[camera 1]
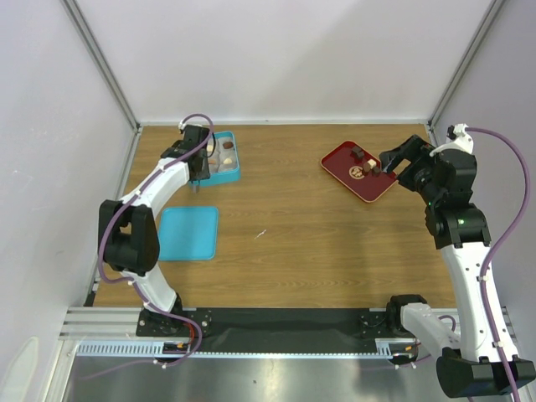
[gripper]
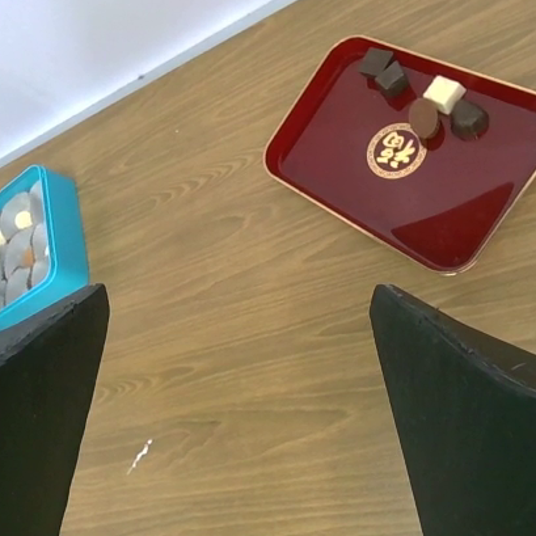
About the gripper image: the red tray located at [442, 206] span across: 15 cm
